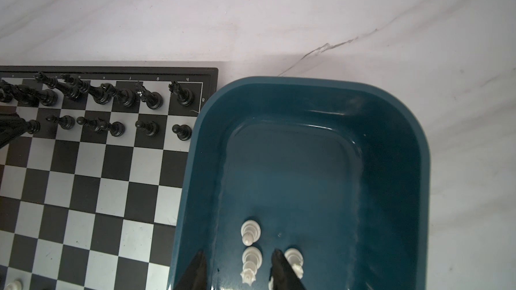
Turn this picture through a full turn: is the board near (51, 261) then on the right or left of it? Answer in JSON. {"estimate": "left"}
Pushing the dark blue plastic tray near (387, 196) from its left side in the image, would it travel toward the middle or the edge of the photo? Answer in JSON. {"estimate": "the edge"}
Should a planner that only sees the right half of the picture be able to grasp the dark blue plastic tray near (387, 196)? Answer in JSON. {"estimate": "yes"}
